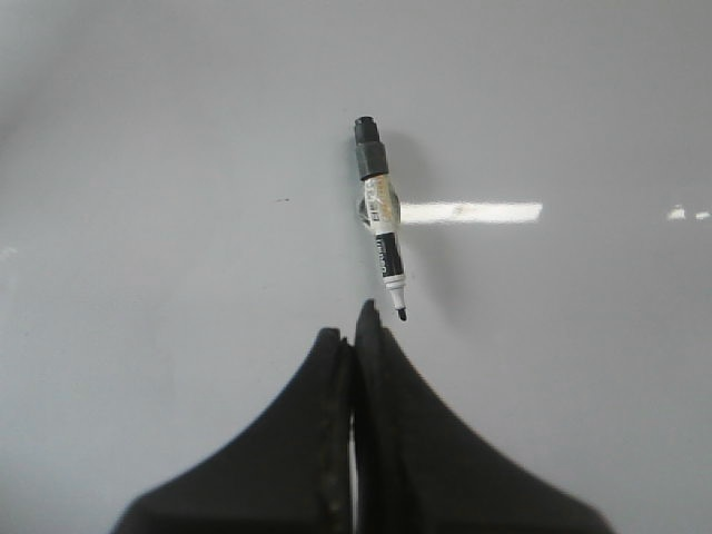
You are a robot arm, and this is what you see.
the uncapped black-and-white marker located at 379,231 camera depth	358 mm
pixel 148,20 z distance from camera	377 mm
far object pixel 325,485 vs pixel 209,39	pixel 209,39
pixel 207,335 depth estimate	378 mm
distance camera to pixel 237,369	379 mm
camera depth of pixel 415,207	387 mm
